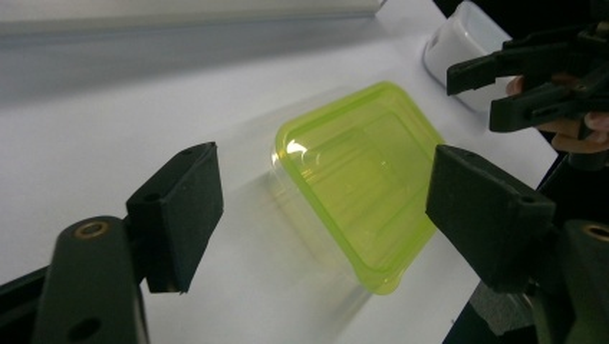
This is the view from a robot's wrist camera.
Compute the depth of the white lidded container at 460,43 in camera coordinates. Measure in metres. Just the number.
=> 0.363
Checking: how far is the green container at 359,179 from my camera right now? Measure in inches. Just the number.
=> 10.4
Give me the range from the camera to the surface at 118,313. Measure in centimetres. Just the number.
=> 5.0
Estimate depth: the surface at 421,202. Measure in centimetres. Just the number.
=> 28.2
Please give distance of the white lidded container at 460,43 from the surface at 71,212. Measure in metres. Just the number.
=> 0.403
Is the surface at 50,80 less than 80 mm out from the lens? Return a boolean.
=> false
